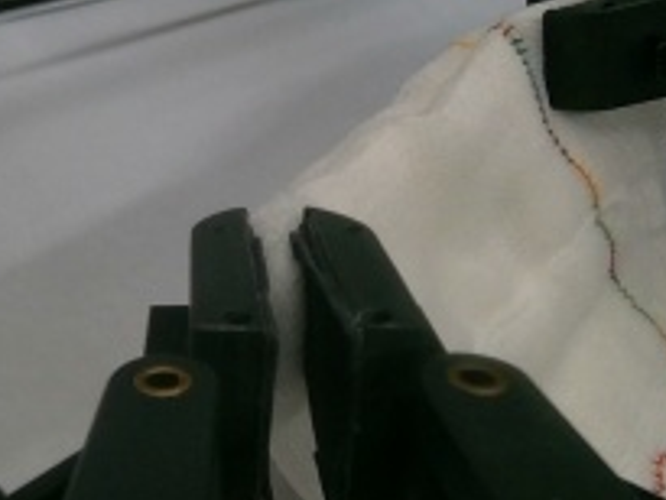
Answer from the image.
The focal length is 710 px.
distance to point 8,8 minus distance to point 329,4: -0.077 meters
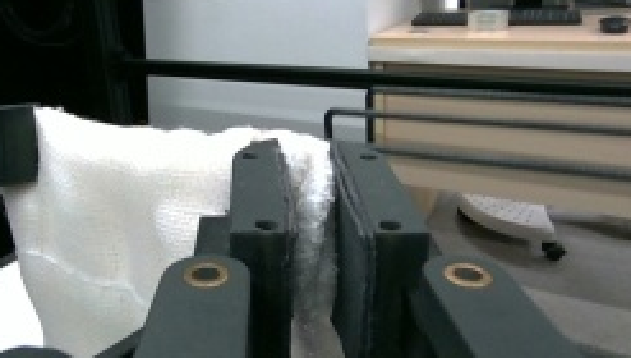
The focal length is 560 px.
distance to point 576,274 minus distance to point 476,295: 1.692 meters
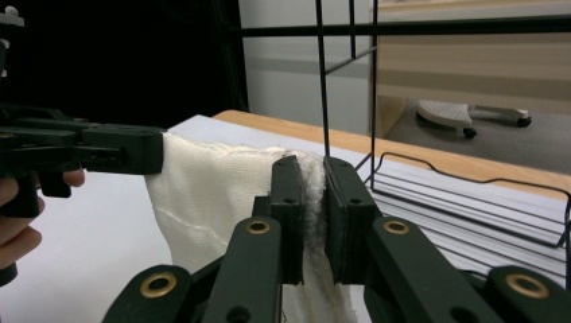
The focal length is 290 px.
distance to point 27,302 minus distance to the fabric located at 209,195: 0.176 meters
